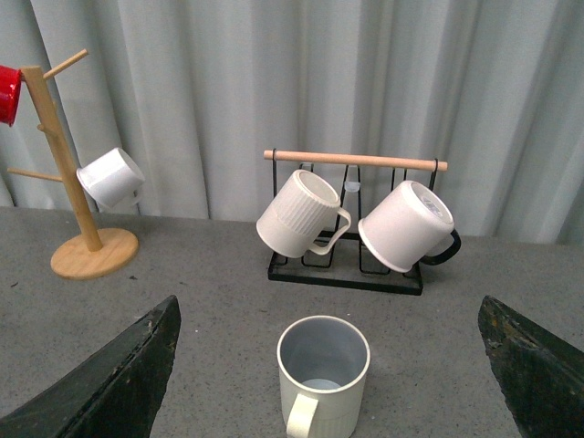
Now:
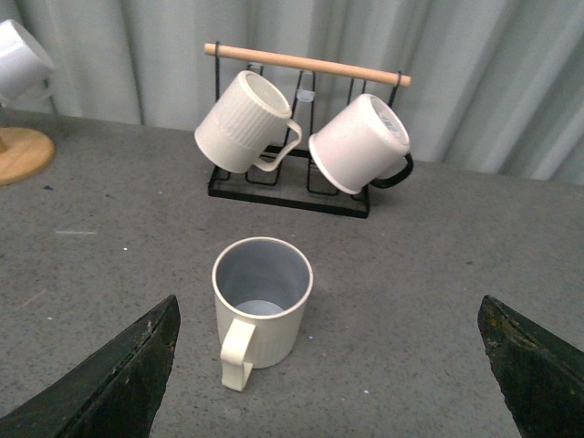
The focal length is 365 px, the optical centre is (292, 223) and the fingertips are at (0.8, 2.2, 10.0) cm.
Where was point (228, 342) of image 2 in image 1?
[293, 417]
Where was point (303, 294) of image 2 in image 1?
[361, 370]
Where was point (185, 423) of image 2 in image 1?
out of view
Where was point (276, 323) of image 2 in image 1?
[338, 398]
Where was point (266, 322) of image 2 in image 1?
[329, 397]
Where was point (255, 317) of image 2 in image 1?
[317, 391]
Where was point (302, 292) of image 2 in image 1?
[361, 368]
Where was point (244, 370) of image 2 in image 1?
out of view
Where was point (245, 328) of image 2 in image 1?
[309, 402]
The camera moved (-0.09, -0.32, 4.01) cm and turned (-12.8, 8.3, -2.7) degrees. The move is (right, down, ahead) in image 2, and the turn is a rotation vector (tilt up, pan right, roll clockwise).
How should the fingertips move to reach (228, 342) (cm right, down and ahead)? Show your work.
Match in image 1: (293, 417)
Lens distortion: small
Corrected for the turn = (293, 417) rotated by (12.8, -8.3, 2.7) degrees = (235, 322)
Parallax in y = 322 - 342 = -20 px
Pixels from centre = 322 - 223 = 99 px
Depth = (focal length * move down - pixels from centre * move ahead) / parallax = (365 * (-0.32) - 99 * 4.01) / (-20) = (-116.8 - 396.99) / (-20) = -513.79 / (-20) = 25.7 cm
Right of the camera = (x - centre x) * depth / focal length = (228 - 292) * 25.7 / 365 = -4.5 cm
Down from the camera = (y - centre y) * depth / focal length = (342 - 223) * 25.7 / 365 = 8.4 cm
From the fingertips = (right, down, depth) - fingertips = (-4.5, 8.4, 25.7) - (0.8, 2.2, 10.0) = (-5.3, 6.2, 15.7) cm
If I closed now, would that point be between the fingertips? no
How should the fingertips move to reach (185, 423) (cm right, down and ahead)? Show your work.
Match in image 1: out of view, so can't triangulate
Depth ~ 29.2 cm
Right of the camera ~ -8.7 cm
Down from the camera ~ 16.3 cm
From the fingertips = (right, down, depth) - fingertips = (-8.7, 16.3, 29.2) - (0.8, 2.2, 10.0) = (-9.5, 14.1, 19.2) cm
If I closed now, would that point be between the fingertips? no
